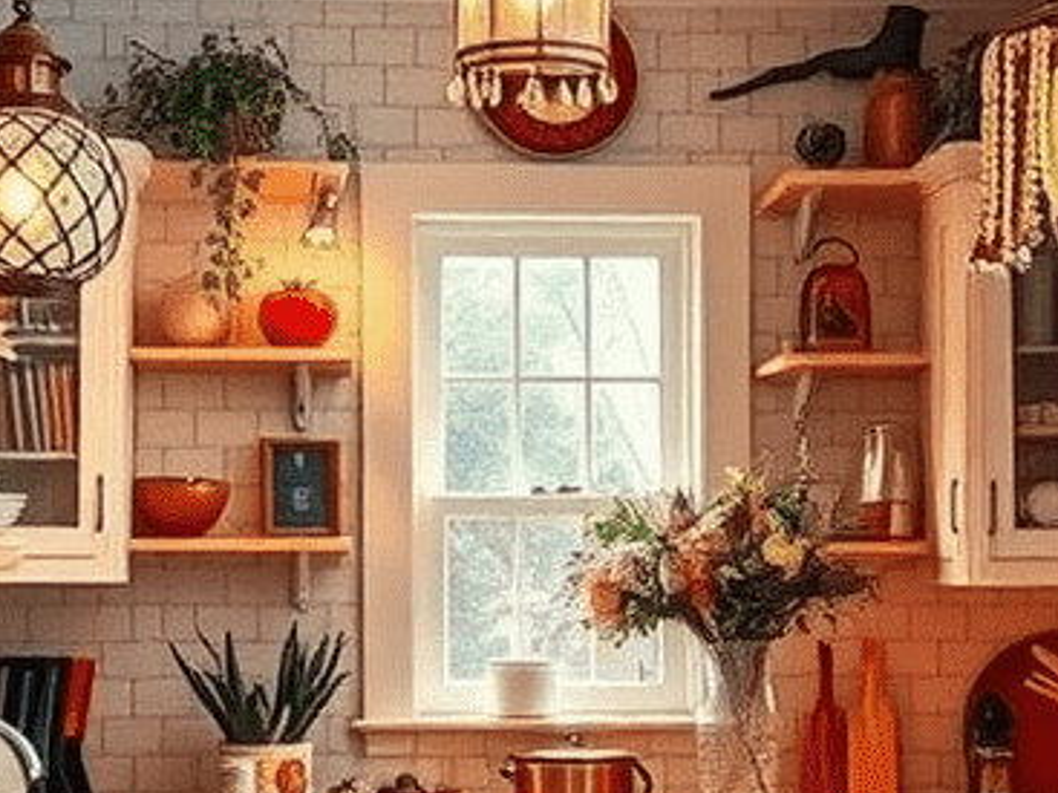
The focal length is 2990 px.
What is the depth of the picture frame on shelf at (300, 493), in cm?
629.3
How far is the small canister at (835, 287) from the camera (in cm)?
630.5
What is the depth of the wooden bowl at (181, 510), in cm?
616.4
